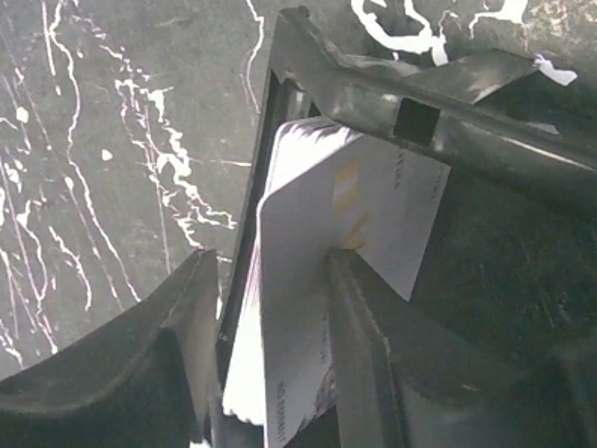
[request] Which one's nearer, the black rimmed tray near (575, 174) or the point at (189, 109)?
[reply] The black rimmed tray near (575, 174).
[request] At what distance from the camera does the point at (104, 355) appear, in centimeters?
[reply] 8.6 cm.
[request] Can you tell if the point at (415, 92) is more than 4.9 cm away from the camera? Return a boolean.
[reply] True
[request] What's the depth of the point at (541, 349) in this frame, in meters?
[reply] 0.193 m.
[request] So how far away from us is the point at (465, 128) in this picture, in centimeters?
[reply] 11.3 cm.
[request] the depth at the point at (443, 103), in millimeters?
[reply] 116 mm.
